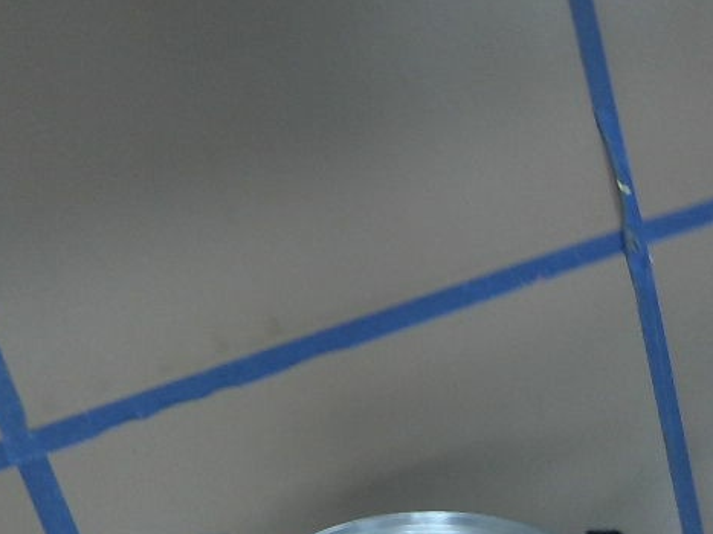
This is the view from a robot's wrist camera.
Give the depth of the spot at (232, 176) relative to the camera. 24.2 centimeters
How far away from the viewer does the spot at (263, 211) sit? 24.6 centimeters
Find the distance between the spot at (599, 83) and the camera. 27.3 centimeters
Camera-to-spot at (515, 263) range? 27.2 centimeters
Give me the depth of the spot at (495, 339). 27.3 centimeters
